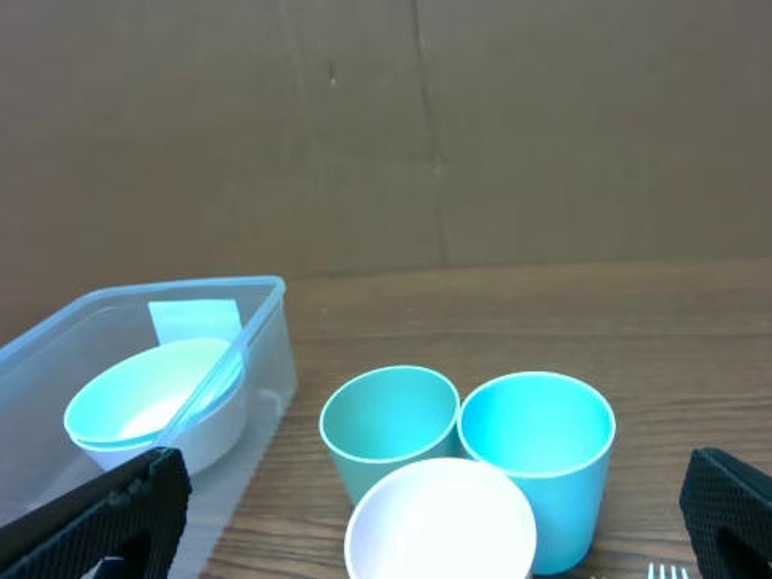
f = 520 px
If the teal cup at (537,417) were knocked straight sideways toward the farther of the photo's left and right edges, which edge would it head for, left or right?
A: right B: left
B
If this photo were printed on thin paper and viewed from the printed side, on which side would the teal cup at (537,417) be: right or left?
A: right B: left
A
